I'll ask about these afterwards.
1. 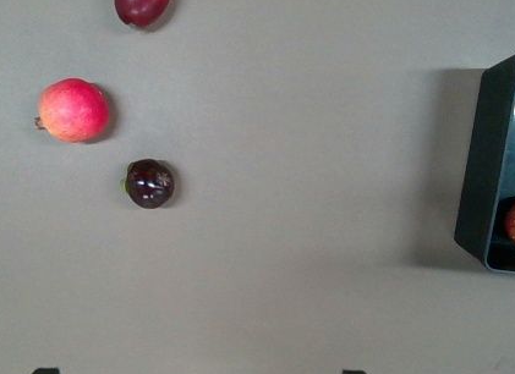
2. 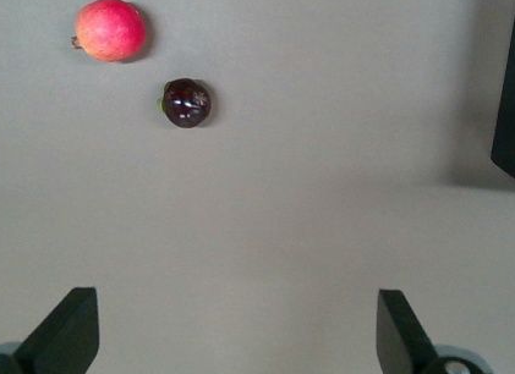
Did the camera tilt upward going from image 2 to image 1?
yes
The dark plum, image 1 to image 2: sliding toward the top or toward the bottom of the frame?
toward the top
